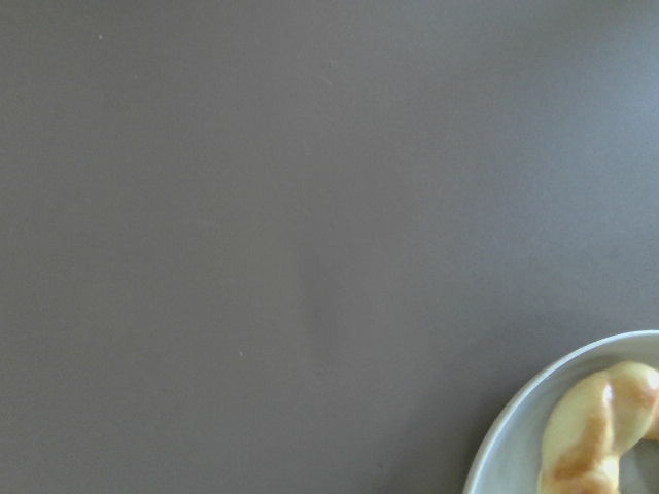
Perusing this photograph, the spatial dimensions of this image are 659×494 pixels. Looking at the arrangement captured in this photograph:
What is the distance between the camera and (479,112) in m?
0.250

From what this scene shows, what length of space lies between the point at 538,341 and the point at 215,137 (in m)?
0.187

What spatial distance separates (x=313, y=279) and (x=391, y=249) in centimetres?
4.1

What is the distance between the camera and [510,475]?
0.219 meters

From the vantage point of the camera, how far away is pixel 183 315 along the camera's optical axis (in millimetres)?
215

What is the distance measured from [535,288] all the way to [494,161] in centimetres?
6.9

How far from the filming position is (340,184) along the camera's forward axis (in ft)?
0.767

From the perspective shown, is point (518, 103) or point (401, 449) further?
point (518, 103)

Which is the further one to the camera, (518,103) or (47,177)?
(518,103)

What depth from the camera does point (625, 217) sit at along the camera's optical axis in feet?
0.838

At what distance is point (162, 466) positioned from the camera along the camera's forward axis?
0.206m

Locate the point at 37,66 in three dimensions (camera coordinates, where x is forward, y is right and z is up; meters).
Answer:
(0.219, -0.134, 0.084)

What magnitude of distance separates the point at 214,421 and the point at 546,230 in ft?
0.615

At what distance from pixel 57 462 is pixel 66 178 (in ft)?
0.401

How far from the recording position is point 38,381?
203 millimetres

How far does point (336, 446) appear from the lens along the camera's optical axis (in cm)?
21.8

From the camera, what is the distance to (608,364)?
8.81 inches

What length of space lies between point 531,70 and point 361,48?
0.307ft

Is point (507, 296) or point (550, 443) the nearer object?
point (550, 443)

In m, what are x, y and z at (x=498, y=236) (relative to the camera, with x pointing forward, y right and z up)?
(0.243, 0.086, 0.007)

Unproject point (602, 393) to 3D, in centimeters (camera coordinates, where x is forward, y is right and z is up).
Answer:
(21.5, 12.3, -6.5)
